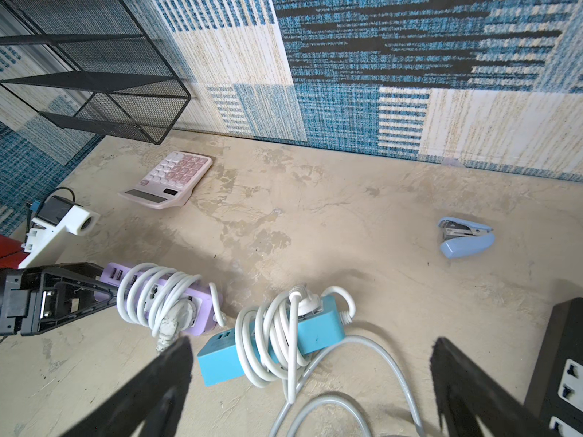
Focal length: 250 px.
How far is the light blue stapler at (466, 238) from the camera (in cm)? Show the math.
Real size ≈ 4.2 cm
Edges: (465, 220), (468, 255)
Size in pixels = sqrt((468 - 465)^2 + (255 - 220)^2) = 35 px
Distance = focal length * real size / size in pixels = 250 * 4.2 / 35 = 30.0 cm
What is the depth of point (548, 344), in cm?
25.0
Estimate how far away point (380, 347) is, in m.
0.284
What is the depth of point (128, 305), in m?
0.308
